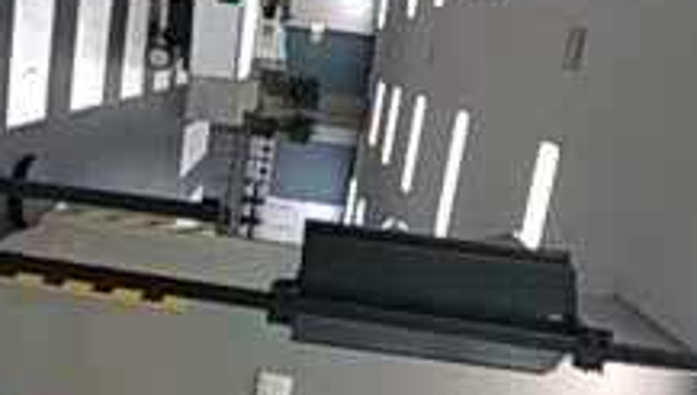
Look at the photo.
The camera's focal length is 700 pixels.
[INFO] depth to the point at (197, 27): 457cm.
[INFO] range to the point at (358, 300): 182cm.
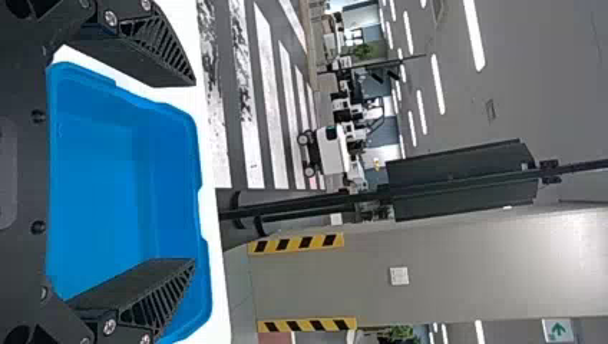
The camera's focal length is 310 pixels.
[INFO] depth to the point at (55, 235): 34cm.
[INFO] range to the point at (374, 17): 759cm.
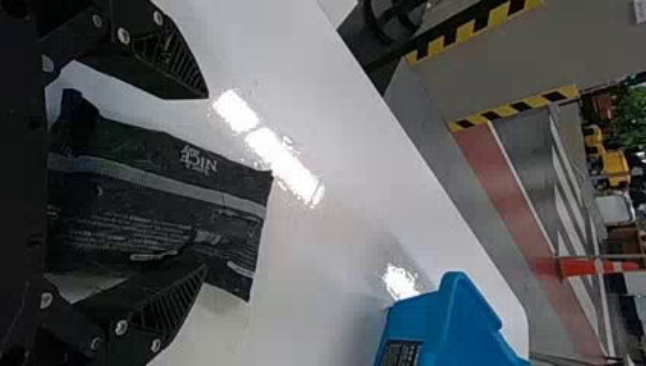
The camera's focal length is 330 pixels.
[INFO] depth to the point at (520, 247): 330cm.
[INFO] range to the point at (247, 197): 21cm.
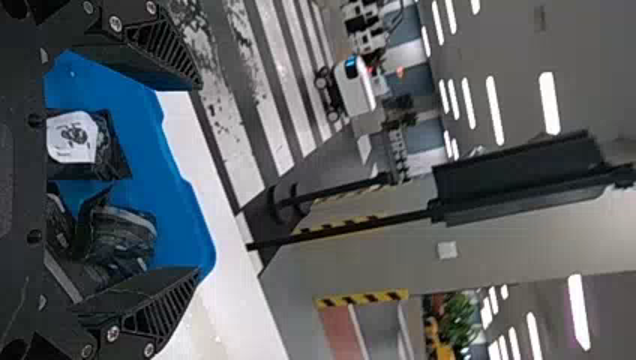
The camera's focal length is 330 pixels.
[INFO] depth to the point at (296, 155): 322cm.
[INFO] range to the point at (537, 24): 359cm.
